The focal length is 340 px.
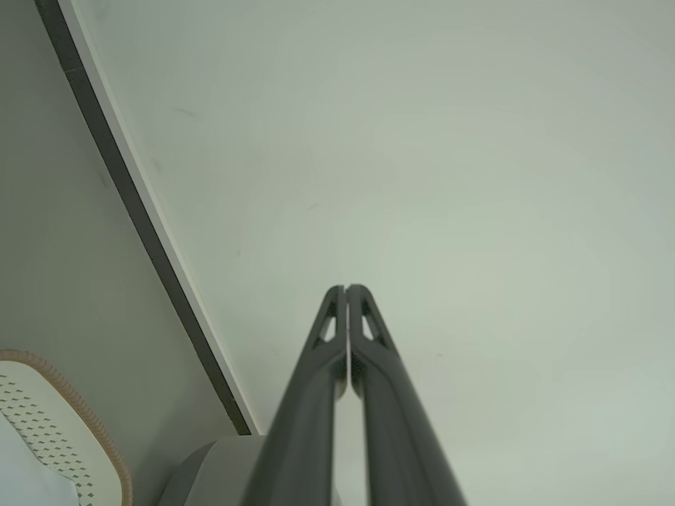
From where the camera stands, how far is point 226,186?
2.195 feet

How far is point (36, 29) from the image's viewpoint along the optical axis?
0.544 meters

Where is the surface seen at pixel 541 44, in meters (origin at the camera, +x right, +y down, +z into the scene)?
(0.317, -0.324, 0.527)

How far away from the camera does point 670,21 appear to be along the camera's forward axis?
1.614 ft

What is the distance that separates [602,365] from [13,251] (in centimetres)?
117.1

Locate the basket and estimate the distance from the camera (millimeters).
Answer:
(40, 414), 380 millimeters

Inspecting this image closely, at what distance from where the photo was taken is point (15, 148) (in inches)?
19.46

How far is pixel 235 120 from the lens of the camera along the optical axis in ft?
2.014

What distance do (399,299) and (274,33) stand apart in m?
0.548

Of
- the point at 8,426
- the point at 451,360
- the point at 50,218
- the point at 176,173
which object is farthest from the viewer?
the point at 451,360

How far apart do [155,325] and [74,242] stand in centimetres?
24.4

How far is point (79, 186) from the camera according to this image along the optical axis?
598 millimetres

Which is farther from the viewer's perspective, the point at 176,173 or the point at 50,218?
the point at 176,173

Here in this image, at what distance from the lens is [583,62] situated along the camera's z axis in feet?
1.741

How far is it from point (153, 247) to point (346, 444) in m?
0.726

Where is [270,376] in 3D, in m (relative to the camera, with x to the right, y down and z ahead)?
(-0.176, 0.325, 0.883)

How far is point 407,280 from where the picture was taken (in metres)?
0.725

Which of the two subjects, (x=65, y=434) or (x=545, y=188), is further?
(x=545, y=188)
